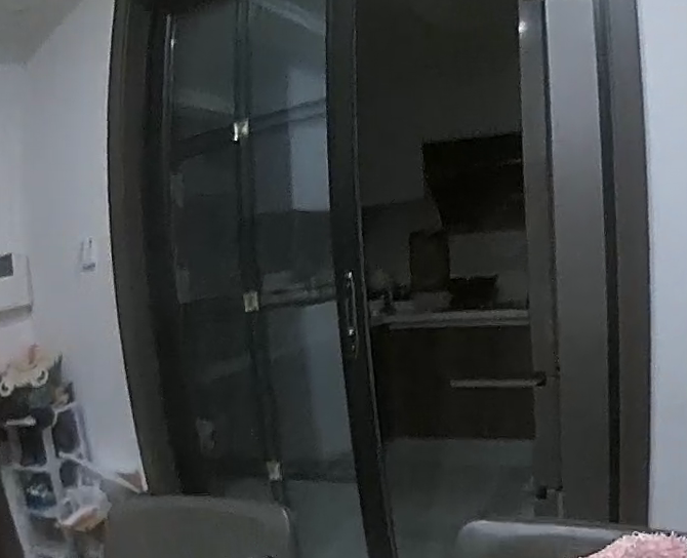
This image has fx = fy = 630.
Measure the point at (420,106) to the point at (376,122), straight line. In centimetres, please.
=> about 28.7cm
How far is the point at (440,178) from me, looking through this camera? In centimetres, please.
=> about 365.1cm
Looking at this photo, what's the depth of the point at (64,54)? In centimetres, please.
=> about 205.6cm
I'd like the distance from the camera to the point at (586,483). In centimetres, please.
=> about 141.8cm
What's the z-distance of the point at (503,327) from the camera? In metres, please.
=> about 3.289m
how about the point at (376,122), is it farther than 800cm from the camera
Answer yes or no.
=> no
